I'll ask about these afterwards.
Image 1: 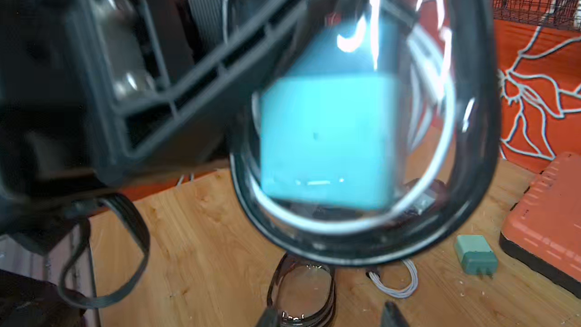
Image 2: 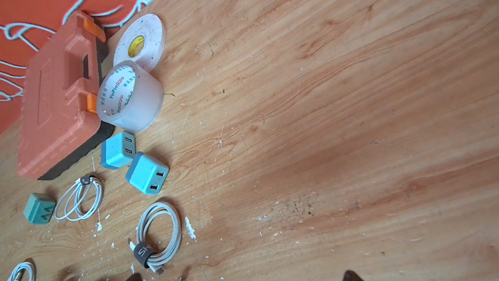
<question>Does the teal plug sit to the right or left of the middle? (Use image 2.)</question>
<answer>Left.</answer>
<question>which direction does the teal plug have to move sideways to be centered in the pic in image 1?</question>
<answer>Left.</answer>
